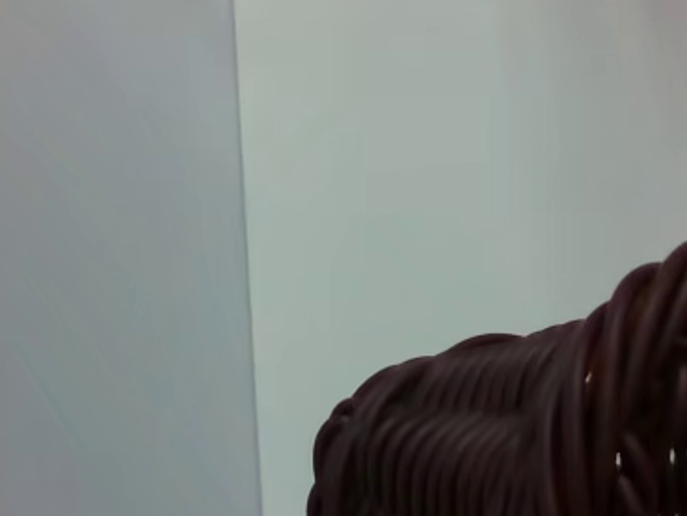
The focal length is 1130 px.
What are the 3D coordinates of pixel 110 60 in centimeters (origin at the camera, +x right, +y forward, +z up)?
(-9.6, 46.7, 8.2)

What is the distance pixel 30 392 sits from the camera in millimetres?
347

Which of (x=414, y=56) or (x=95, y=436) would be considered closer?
(x=95, y=436)

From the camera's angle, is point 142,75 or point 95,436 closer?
point 95,436

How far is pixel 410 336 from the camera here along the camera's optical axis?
0.507 m

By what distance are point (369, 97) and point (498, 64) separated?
0.206 feet

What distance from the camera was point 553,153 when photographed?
0.521 meters

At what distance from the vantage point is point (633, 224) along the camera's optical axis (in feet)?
1.626

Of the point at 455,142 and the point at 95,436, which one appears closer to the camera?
the point at 95,436

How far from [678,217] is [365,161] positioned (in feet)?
0.473

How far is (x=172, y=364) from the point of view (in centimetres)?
44.7

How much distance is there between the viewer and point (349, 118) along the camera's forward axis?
1.855 feet

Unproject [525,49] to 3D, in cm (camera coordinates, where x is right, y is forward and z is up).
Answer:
(8.4, 54.7, 9.7)

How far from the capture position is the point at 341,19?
1.938 ft

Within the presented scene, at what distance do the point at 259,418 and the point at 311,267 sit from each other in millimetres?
77

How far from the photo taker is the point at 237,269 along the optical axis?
1.761ft

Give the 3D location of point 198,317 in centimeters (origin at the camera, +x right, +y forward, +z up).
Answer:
(-6.2, 48.2, -2.5)

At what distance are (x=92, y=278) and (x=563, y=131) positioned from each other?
232mm

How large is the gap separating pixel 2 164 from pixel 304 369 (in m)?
0.195

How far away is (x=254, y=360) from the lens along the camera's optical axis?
52.7 centimetres

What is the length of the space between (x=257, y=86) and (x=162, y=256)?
0.522 feet
